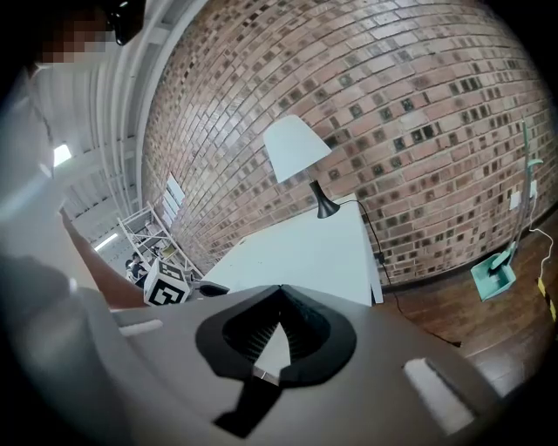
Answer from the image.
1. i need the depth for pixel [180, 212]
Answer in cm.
130.0 cm
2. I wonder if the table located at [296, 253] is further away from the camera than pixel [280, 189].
no
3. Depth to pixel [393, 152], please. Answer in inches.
14.7 in
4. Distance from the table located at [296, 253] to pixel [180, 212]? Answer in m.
1.520 m
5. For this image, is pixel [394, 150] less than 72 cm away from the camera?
yes
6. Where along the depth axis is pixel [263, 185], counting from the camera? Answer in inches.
27.0 in
